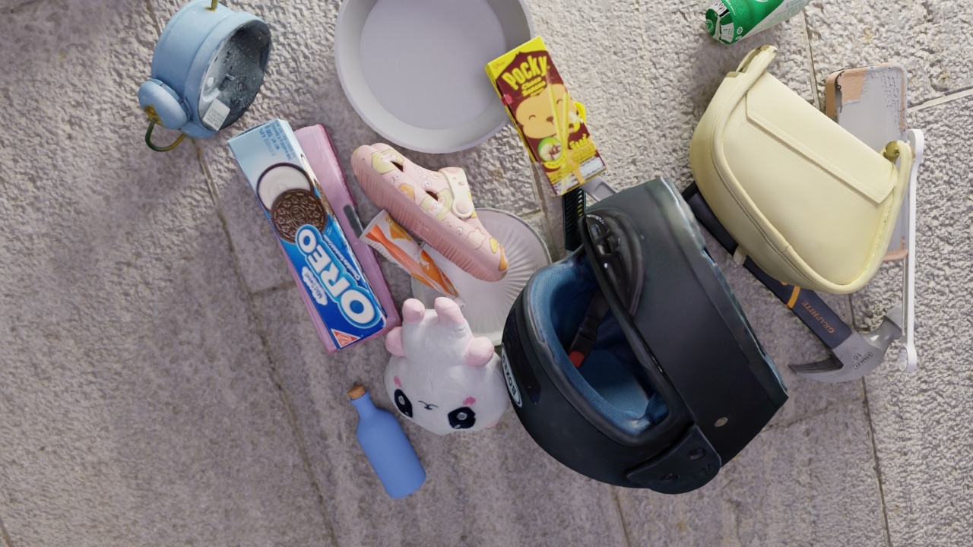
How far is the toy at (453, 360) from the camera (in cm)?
71.7
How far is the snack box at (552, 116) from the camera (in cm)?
69.7
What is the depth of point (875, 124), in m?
0.738
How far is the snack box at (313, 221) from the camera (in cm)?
68.6
